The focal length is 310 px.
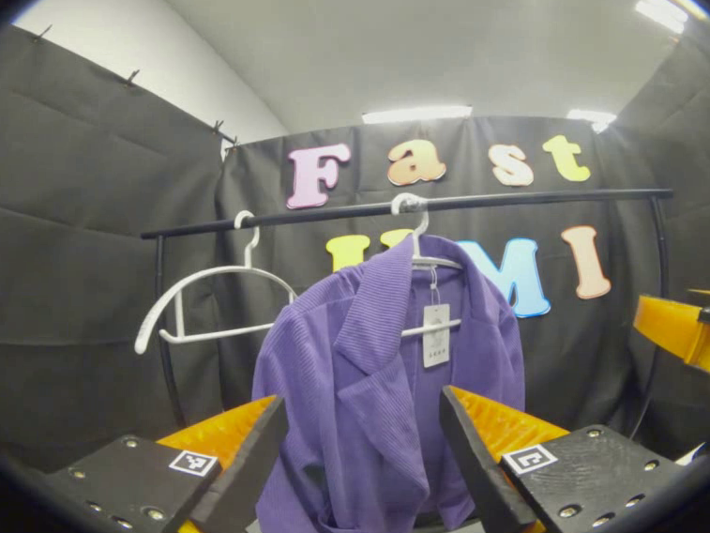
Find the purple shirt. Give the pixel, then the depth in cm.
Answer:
(354, 371), 30.2 cm

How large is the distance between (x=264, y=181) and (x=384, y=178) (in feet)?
1.794

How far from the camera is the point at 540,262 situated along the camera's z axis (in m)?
0.841

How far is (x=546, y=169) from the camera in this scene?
94.7cm

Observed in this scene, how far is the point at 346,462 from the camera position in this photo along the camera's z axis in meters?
0.279

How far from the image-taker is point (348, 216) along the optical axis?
1.346ft

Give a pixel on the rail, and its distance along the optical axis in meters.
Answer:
(504, 200), 0.368 meters

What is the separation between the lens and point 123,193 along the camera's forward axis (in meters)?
0.822

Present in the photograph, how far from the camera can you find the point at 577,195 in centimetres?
31.9

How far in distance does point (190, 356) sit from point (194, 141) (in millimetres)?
1099

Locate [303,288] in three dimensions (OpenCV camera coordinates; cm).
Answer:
(-18.6, 9.3, 107.4)

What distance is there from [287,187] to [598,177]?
1.326 metres

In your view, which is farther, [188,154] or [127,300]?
[188,154]

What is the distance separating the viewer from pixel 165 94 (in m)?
1.140

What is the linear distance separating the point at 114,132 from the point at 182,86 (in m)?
0.839

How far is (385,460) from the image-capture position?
0.935ft

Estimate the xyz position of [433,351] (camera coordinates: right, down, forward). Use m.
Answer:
(0.108, 0.135, 0.392)

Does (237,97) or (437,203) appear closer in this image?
(437,203)

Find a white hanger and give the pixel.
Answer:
[420, 223]

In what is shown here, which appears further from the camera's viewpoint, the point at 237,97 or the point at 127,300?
the point at 237,97
